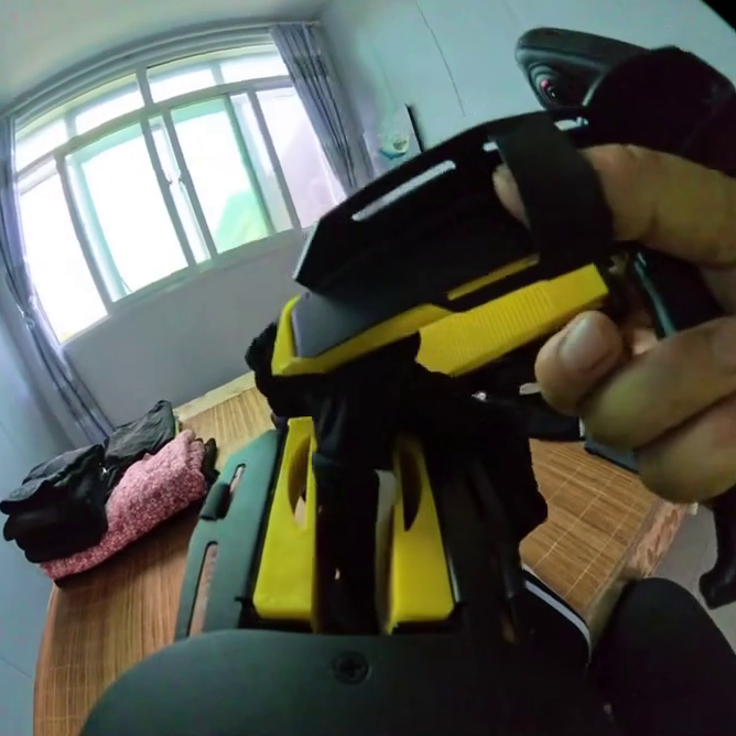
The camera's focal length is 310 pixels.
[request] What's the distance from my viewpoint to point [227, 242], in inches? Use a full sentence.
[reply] Point [227, 242] appears at a camera distance of 89.3 inches.
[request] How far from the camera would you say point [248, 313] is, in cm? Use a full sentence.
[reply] Point [248, 313] sits 234.0 centimetres from the camera.
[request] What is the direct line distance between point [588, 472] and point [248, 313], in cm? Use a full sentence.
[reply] In the real scene, point [588, 472] and point [248, 313] are separated by 237.2 centimetres, point to point.
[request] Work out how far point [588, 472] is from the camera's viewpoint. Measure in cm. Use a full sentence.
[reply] The camera sees point [588, 472] at a depth of 54.6 centimetres.
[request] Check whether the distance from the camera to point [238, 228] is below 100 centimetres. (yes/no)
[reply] no
